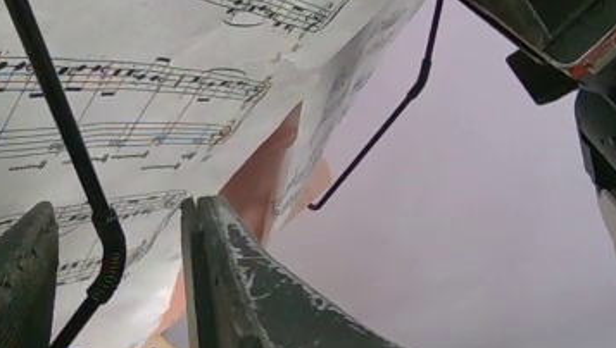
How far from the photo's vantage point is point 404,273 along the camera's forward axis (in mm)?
837

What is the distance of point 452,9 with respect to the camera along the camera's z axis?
72.0cm

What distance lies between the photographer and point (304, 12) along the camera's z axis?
18.5 cm

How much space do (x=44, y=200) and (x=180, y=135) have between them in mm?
41

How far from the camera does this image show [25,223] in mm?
124

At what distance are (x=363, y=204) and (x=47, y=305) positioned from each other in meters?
0.703

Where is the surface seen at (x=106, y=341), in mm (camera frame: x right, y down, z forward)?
(-62, 52, 227)

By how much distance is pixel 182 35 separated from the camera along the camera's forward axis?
154 mm

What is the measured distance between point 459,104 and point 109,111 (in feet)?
2.070

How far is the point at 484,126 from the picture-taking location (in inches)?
29.96

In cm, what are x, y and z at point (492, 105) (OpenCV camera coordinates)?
(17.3, -6.8, 75.2)

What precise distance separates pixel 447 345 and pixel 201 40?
0.748 metres

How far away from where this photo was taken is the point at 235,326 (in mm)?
90

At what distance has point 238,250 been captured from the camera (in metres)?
0.115

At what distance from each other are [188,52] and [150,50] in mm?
13

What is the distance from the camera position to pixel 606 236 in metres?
0.778

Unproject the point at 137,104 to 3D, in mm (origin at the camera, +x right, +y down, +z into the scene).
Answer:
(-38, -16, 163)

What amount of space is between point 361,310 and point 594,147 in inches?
20.70
